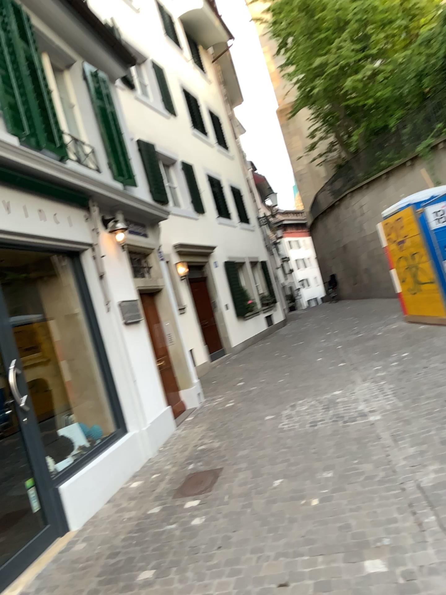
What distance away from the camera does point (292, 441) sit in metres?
4.60

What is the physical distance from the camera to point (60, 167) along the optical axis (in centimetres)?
469

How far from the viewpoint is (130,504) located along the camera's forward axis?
4.12m

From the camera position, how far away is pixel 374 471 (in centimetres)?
350

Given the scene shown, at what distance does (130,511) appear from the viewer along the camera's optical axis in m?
3.97

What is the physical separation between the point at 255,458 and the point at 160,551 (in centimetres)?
144

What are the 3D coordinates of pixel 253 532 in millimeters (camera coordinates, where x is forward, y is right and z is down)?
(3105, 184, 1483)

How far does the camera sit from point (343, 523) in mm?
2920

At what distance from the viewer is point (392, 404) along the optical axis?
16.1ft

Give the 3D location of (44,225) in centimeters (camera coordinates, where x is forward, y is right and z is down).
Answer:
(455, -165, -65)

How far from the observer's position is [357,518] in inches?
115

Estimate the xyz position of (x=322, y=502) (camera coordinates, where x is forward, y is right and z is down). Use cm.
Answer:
(325, 65, 135)

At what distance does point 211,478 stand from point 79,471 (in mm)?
1143

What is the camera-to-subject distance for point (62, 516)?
3.84 m
